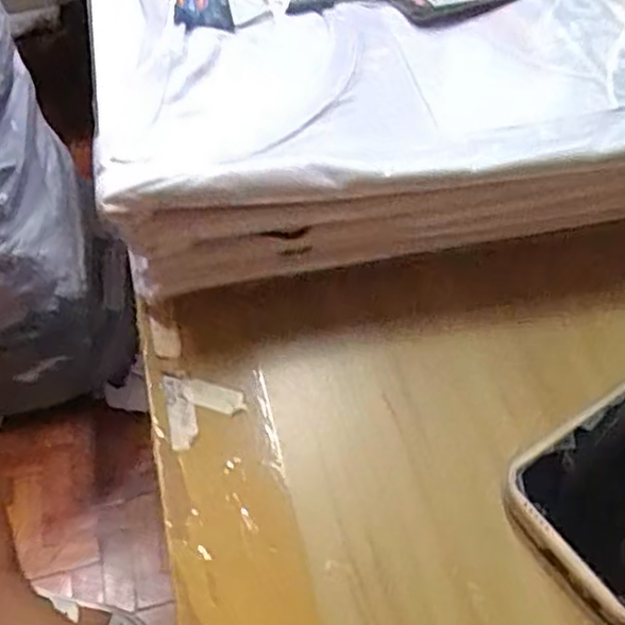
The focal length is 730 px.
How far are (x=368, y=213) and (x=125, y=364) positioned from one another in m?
1.05

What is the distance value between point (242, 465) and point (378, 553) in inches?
2.57

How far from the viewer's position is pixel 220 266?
1.121ft

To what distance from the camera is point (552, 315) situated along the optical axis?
362 mm

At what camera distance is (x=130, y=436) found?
1.30m

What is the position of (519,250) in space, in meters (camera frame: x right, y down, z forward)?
(0.109, -0.033, 0.383)

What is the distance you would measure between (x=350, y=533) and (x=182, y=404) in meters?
0.09

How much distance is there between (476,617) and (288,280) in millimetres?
173

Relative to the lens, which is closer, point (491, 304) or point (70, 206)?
point (491, 304)

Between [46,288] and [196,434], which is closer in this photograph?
[196,434]

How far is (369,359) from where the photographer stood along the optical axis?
34.2 cm

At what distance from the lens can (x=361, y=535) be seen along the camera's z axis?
0.955 ft

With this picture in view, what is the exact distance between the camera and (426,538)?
0.29m

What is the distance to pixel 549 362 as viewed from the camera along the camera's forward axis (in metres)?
0.34

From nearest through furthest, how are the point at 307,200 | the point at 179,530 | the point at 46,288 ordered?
the point at 179,530
the point at 307,200
the point at 46,288

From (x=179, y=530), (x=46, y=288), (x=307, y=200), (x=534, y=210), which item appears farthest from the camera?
(x=46, y=288)

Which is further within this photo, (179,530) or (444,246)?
(444,246)

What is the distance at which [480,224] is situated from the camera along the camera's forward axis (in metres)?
0.36

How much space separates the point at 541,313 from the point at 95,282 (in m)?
1.02

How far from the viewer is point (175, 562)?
0.920 feet

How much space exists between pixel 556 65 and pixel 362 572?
27.1cm

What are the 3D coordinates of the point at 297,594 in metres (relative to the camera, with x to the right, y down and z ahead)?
(-0.006, 0.106, 0.274)

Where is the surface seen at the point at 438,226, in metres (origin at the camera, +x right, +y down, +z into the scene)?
(0.062, -0.042, 0.356)
